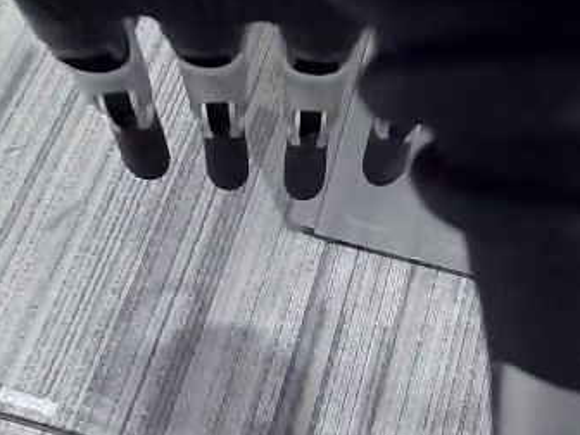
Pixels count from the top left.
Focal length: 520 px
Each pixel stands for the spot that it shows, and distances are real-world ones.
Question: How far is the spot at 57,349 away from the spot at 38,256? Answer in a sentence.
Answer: The spot at 38,256 lies at a distance from the spot at 57,349 of about 109 millimeters.

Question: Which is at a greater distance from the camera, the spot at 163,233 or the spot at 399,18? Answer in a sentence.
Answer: Of the spot at 163,233 and the spot at 399,18, the more distant from the viewpoint is the spot at 163,233.

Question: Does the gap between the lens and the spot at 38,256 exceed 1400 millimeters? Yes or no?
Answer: No

